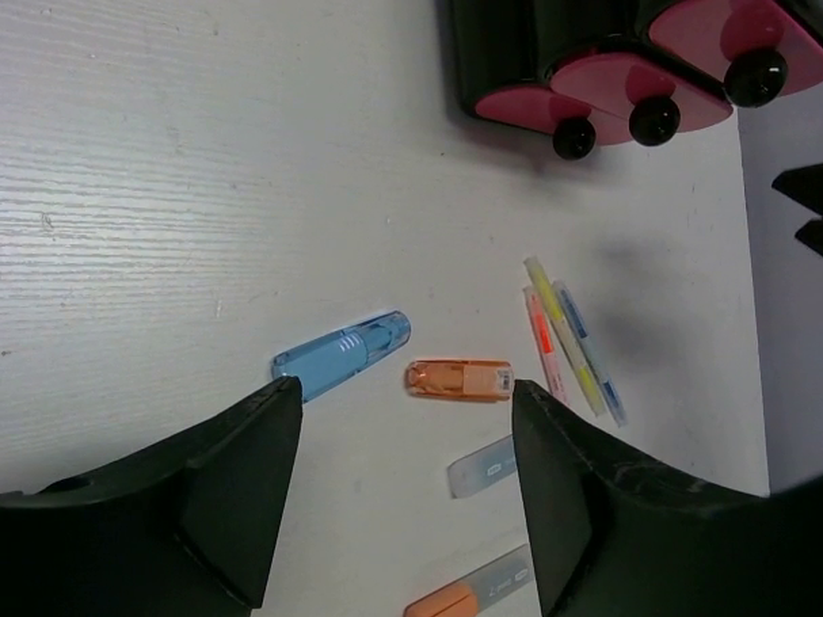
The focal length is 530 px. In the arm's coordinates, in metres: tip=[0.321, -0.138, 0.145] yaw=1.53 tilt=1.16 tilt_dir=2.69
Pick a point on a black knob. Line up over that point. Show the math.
Black knob: at (754, 80)
Going straight down, the gripper lands at: (222, 389)
Error right in the picture ≈ 0.219 m
Error up in the picture ≈ 0.170 m
Picture right, in the arm's axes = (cos(yaw), sin(yaw)) = (cos(1.53), sin(1.53)) = (0.041, 0.999)
Picture up, in the arm's axes = (-sin(yaw), cos(yaw)) = (-0.999, 0.041)
Move = error right · picture right + error up · picture up = 0.219 · (0.041, 0.999) + 0.170 · (-0.999, 0.041) = (-0.161, 0.226) m
Goal = tip + move = (0.321, -0.138) + (-0.161, 0.226) = (0.160, 0.088) m
Distance to move = √((-0.161)² + 0.226²) = 0.277 m
Lined up before moving (within 0.02 m)? 0.277 ≥ 0.02, so no
